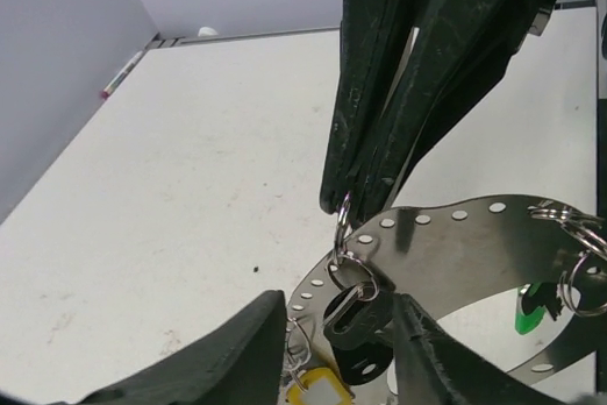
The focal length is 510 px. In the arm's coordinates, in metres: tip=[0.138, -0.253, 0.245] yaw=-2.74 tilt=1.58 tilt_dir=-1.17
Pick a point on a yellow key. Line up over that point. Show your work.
Yellow key: pixel (322, 402)
Spot straight below the gripper: (344, 314)
Offset right in the image ≈ -0.017 m
Offset up in the image ≈ -0.011 m
Image right, in the arm's axes = (cos(yaw), sin(yaw)) = (cos(-2.74), sin(-2.74)) = (-0.920, -0.391)
Image up, in the arm's axes = (-sin(yaw), cos(yaw)) = (0.391, -0.920)
Move = offset right · image right + offset up · image up = -0.017 · (-0.920, -0.391) + (-0.011) · (0.391, -0.920) = (0.011, 0.017) m
Target = tip + move = (0.138, -0.253) + (0.011, 0.017) = (0.149, -0.236) m
Distance to move = √(0.011² + 0.017²) = 0.02025 m
Lined up to begin with (within 0.02 m)? 0.02025 ≥ 0.02, so no
